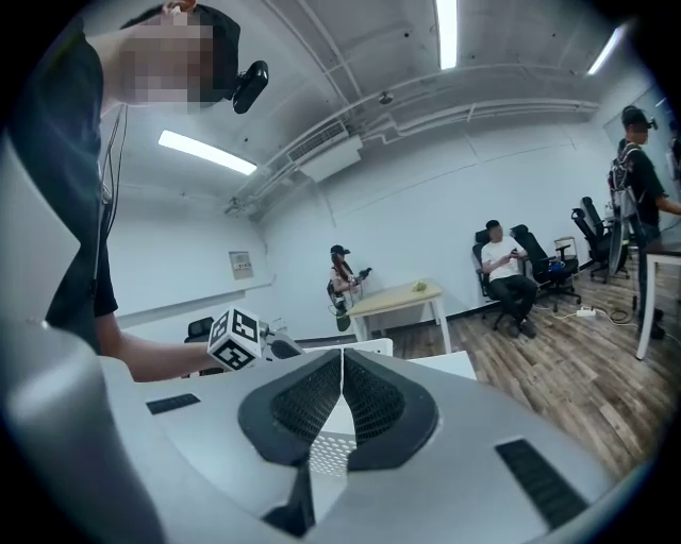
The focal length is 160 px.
[request] Can you tell me which is farther away, point (338, 166) or point (328, 239)?
[reply] Looking at point (338, 166) and point (328, 239), the one further back is point (328, 239).
[request] Can you tell me which is farther away, point (475, 357) or point (460, 226)?
[reply] Looking at point (475, 357) and point (460, 226), the one further back is point (460, 226).
[request] Could you estimate how far point (301, 133) is from the camera? (Unit: m)
[reply] The depth at point (301, 133) is 1.97 metres.
[request] distance between point (301, 133) and point (328, 239)? (Unit: m)
[reply] Point (301, 133) and point (328, 239) sit about 1.77 metres from each other.
[request] Give the depth of point (472, 241) relative to the camera. (Unit: m)
[reply] From the viewpoint of this photo, point (472, 241) is 1.88 metres away.
